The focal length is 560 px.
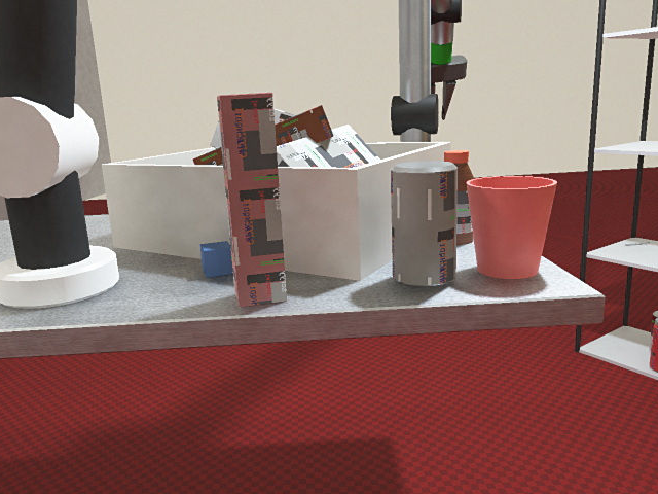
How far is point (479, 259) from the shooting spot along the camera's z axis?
1.995 ft

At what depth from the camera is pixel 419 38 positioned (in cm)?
89.5

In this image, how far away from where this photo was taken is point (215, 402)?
5.030 ft

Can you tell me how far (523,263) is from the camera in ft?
1.915

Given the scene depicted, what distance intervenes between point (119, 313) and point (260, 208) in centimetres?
17.4

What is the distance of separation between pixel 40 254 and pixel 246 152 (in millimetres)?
253

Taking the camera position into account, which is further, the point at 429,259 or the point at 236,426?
the point at 236,426

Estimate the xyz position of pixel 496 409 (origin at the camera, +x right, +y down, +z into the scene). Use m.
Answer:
(0.428, 0.415, 1.456)

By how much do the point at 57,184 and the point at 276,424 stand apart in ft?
3.303

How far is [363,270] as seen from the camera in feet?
1.996

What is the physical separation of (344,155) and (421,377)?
1038 millimetres

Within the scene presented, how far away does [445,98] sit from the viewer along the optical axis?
1310 millimetres

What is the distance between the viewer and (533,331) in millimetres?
1906

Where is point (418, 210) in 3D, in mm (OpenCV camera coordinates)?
(87, -36, 549)

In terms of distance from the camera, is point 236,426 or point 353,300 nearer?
point 353,300

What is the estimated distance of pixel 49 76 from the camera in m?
0.540

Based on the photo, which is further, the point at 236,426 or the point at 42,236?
the point at 236,426
